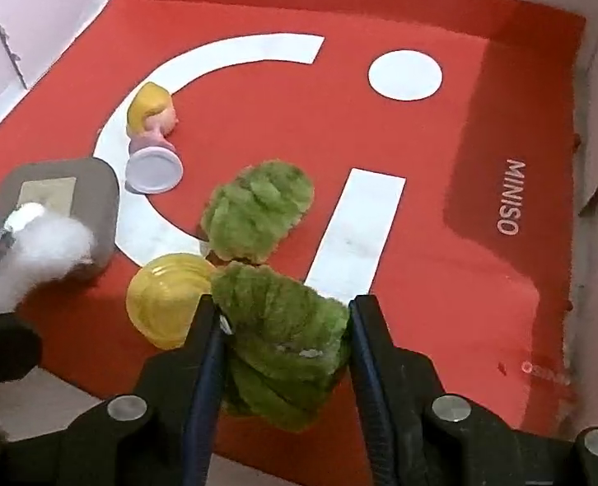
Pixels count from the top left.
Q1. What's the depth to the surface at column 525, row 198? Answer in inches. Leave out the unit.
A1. 6.6

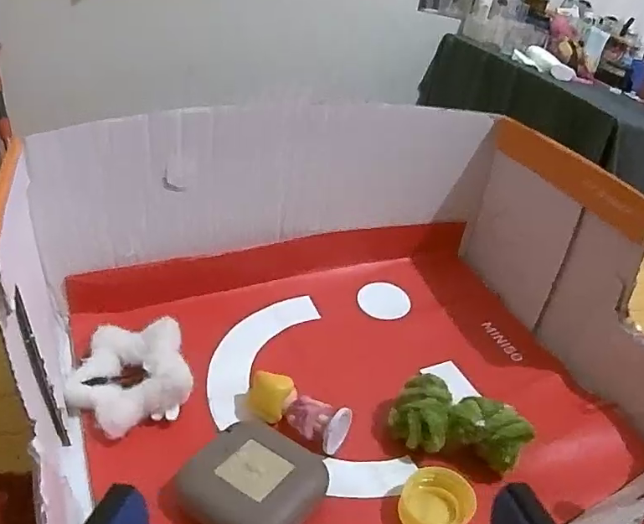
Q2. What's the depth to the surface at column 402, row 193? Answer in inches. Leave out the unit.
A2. 12.4

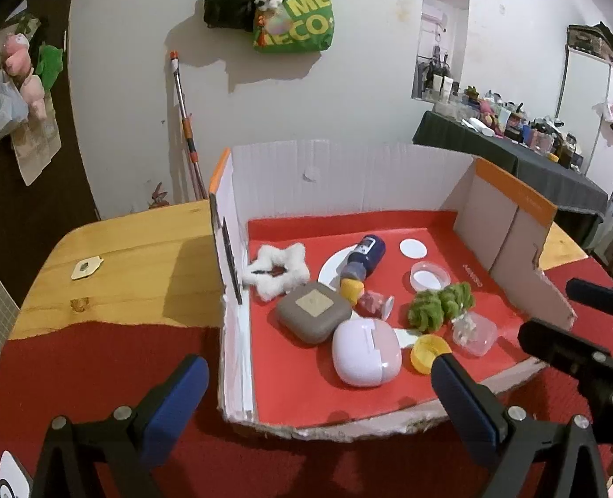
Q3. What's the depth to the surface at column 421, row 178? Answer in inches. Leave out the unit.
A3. 11.0

